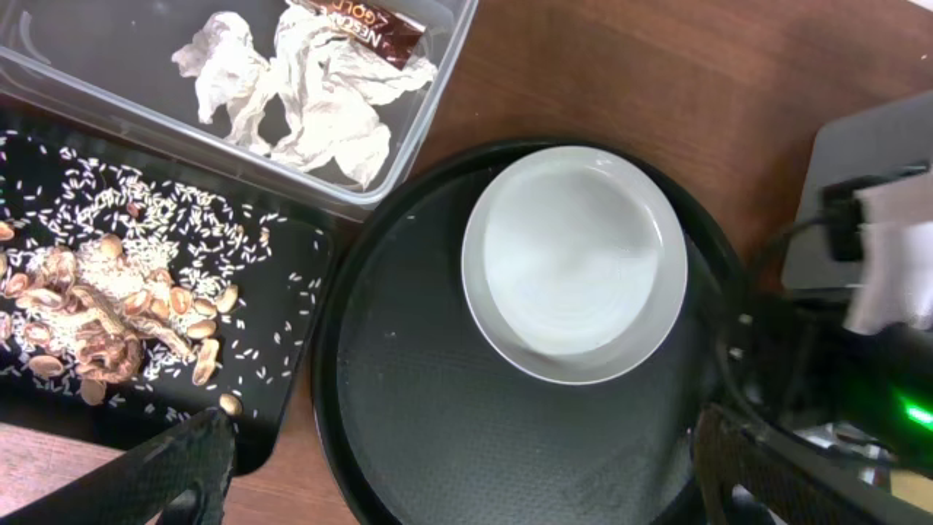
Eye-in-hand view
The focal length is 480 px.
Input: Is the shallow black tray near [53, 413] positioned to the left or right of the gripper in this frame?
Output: Left
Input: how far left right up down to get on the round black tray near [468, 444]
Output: Right by 0.001 metres and down by 0.217 metres
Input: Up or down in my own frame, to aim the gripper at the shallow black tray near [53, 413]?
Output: Down
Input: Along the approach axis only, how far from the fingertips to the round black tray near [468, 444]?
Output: 0.199 metres
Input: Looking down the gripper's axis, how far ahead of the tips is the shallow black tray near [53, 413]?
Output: 0.169 metres
